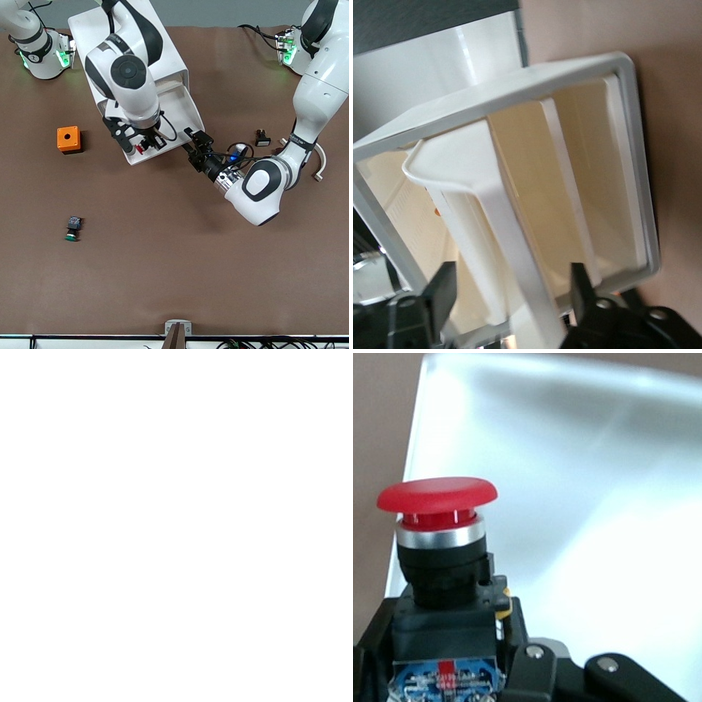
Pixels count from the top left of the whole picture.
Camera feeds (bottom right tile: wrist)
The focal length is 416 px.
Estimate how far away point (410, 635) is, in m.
0.127
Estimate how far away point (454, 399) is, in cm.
29.9
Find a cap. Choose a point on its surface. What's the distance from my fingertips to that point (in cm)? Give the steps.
Where the fingertips would meet: at (450, 617), depth ~ 16.4 cm
Cap: at (437, 497), depth ~ 13.0 cm
Ahead = object depth - fingertip depth = 13.0 - 16.4 = -3.4 cm
Right of the fingertips ~ -0.2 cm
Down from the fingertips ~ -5.0 cm
Total distance = sqrt(ahead**2 + right**2 + down**2) = sqrt((-3.4)**2 + (-0.2)**2 + (-5.0)**2) = 6.0 cm
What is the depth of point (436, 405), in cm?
30.3
